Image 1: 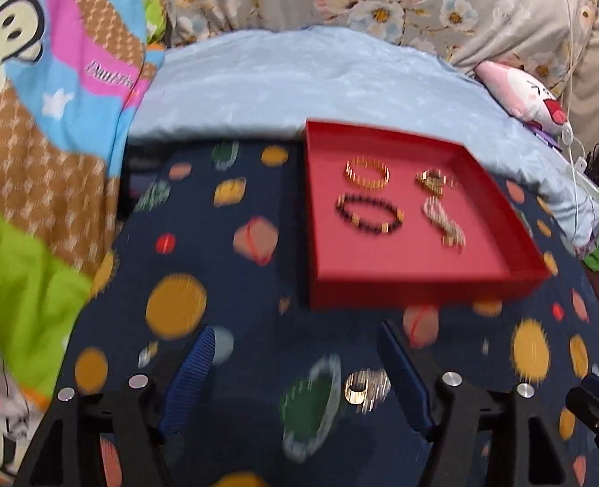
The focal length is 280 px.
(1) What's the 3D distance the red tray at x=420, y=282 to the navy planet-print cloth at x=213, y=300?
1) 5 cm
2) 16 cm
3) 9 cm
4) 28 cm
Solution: 2) 16 cm
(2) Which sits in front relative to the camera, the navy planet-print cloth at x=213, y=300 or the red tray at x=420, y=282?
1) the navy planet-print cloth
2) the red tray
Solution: 2) the red tray
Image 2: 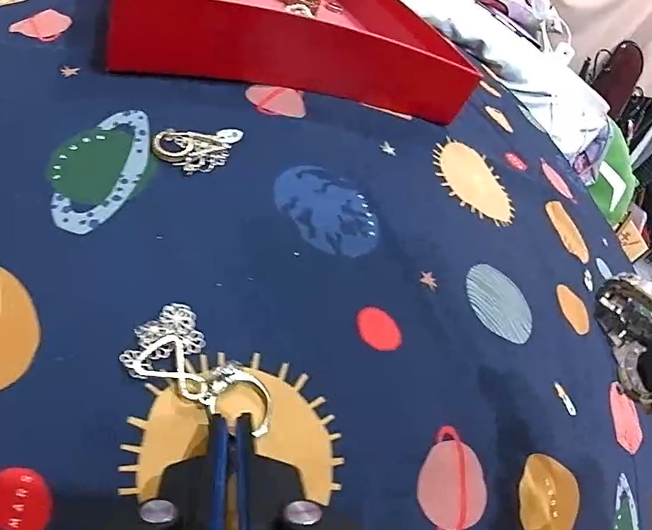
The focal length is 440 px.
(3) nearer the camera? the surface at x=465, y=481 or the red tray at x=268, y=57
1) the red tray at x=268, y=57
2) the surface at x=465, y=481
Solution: 2) the surface at x=465, y=481
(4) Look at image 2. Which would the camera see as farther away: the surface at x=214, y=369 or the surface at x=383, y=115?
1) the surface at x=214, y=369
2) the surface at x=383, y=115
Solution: 2) the surface at x=383, y=115
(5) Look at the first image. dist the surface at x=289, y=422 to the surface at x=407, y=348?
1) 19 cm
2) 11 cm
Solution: 2) 11 cm
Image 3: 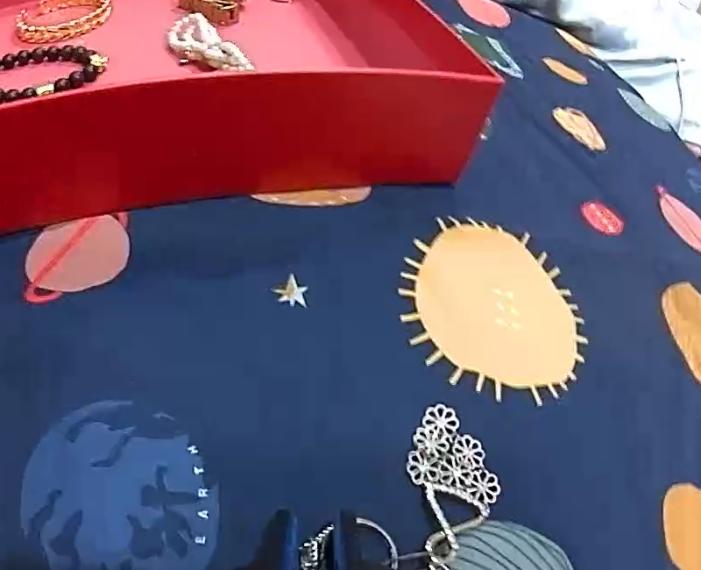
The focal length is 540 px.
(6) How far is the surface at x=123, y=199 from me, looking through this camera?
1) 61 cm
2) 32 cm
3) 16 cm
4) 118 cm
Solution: 3) 16 cm
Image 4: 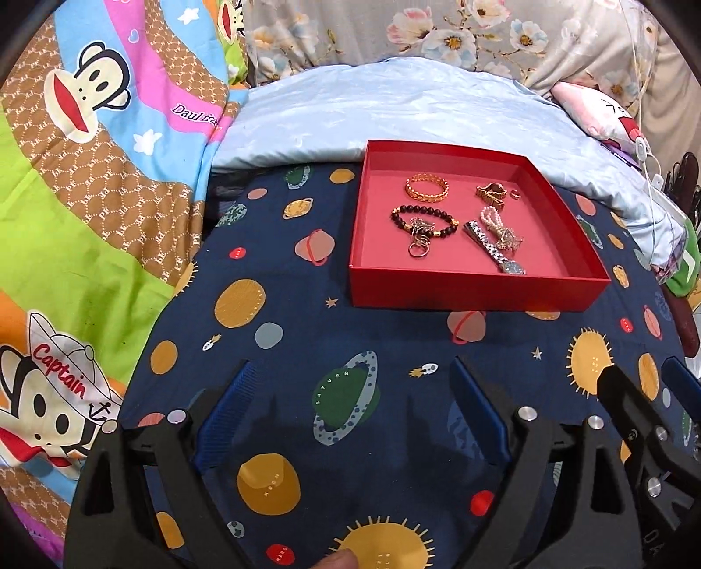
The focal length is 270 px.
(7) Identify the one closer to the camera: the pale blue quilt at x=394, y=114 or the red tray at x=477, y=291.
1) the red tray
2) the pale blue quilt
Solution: 1) the red tray
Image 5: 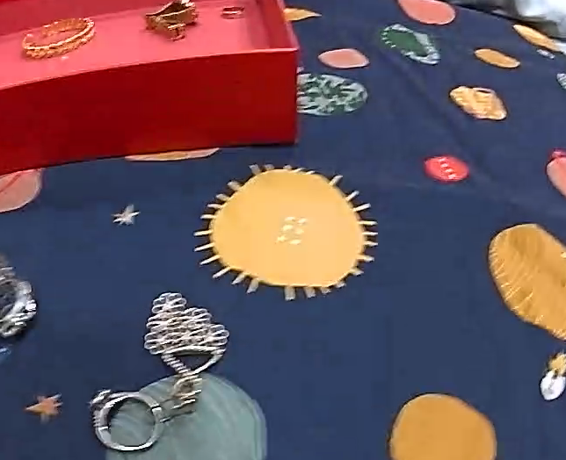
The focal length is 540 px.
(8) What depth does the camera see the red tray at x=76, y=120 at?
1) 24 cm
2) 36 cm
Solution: 1) 24 cm
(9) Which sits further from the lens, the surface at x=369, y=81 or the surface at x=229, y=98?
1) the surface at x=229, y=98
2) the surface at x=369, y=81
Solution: 2) the surface at x=369, y=81
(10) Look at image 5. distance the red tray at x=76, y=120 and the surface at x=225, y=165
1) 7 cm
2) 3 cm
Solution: 1) 7 cm
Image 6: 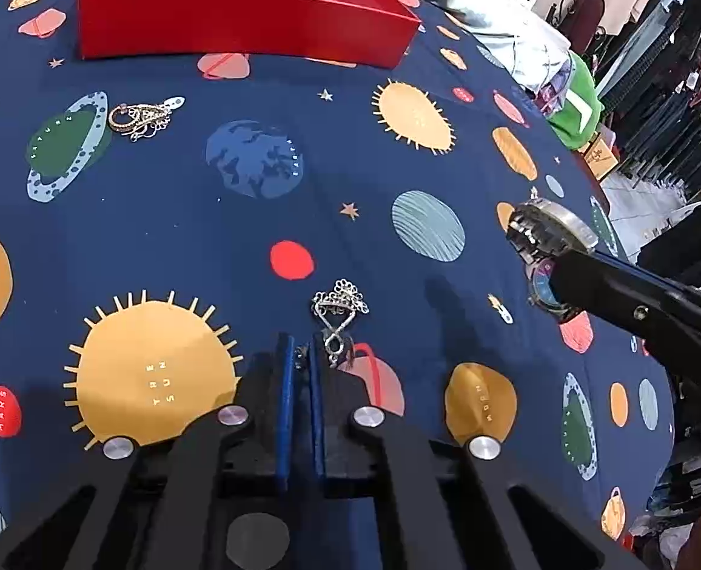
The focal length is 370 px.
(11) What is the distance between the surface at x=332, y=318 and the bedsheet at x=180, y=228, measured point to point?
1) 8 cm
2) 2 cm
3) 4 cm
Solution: 1) 8 cm
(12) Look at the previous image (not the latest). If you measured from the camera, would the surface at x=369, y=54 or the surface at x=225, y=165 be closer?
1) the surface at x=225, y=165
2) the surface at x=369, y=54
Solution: 1) the surface at x=225, y=165
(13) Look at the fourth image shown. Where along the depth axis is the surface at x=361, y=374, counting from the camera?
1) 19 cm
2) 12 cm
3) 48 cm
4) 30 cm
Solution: 1) 19 cm
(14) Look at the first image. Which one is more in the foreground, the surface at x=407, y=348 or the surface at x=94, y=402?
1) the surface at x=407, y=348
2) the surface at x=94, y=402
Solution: 2) the surface at x=94, y=402
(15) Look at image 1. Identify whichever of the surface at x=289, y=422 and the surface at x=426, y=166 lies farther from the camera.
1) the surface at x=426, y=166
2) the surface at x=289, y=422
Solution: 1) the surface at x=426, y=166
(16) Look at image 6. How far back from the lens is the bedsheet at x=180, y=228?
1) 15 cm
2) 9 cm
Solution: 1) 15 cm
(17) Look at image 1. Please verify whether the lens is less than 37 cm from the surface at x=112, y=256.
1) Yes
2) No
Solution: 1) Yes
